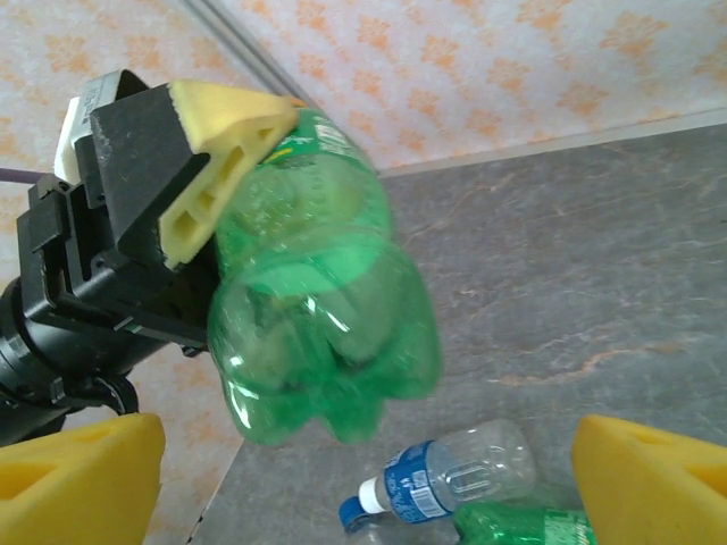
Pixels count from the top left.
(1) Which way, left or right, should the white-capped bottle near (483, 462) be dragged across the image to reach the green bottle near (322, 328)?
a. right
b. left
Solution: b
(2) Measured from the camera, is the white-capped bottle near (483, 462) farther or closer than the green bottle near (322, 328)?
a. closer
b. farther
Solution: b
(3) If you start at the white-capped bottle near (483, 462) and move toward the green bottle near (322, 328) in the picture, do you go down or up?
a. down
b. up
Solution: b
